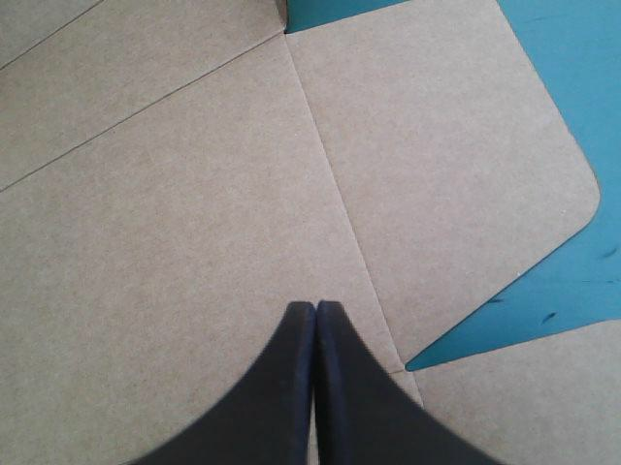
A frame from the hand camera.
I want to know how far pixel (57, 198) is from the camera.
30.0 cm

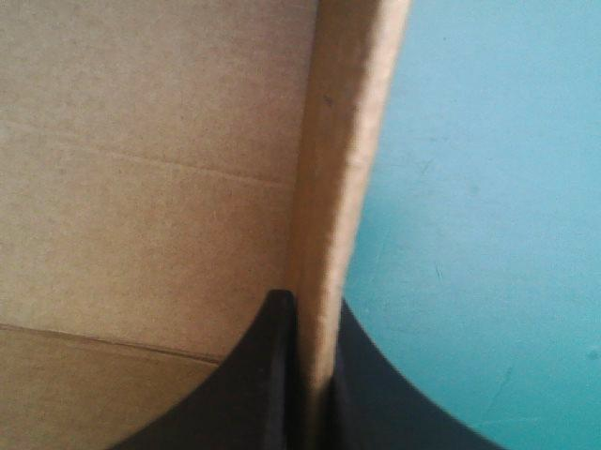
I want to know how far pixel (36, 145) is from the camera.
17.9 cm

